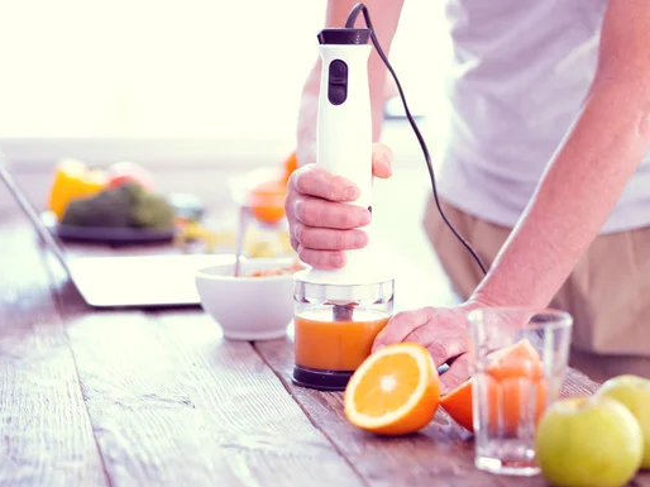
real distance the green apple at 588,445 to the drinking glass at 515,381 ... 0.10 metres
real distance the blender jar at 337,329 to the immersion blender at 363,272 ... 0.06 metres
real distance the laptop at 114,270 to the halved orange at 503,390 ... 0.96 metres
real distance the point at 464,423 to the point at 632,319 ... 0.54 metres
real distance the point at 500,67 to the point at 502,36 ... 0.04 metres
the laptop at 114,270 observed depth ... 2.20 metres
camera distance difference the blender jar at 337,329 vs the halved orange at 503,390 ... 0.21 metres
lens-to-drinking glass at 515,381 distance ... 1.34 metres
